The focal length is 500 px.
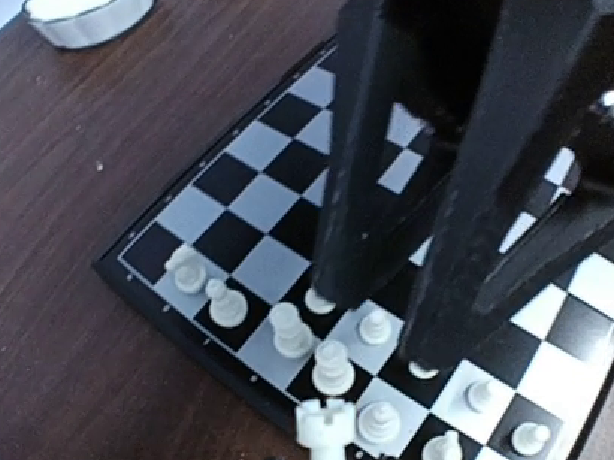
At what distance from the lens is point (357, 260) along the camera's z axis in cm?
12.5

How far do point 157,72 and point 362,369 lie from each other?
0.293 meters

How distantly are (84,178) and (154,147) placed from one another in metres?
0.057

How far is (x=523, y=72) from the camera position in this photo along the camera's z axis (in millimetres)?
78

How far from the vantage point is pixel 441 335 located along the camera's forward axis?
94 millimetres

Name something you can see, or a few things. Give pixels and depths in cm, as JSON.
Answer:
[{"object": "white rook", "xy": [324, 432], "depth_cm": 8.9}, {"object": "board", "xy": [257, 193], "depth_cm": 29.8}]

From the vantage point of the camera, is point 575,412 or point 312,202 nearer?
point 575,412

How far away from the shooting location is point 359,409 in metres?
0.227

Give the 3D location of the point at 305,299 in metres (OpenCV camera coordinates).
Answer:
(-0.001, 0.036, 0.256)

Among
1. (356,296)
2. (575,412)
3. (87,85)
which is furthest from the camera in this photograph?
(87,85)

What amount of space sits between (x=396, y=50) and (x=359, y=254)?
52 millimetres

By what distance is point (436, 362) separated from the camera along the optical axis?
98 millimetres

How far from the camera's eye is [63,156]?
0.354m

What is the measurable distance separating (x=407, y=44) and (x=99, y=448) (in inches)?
9.81

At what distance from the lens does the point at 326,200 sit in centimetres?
12.3

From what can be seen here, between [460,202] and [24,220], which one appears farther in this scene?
[24,220]

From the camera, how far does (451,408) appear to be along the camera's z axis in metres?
0.223

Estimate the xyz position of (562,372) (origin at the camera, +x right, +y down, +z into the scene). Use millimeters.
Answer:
(128, 73, 224)
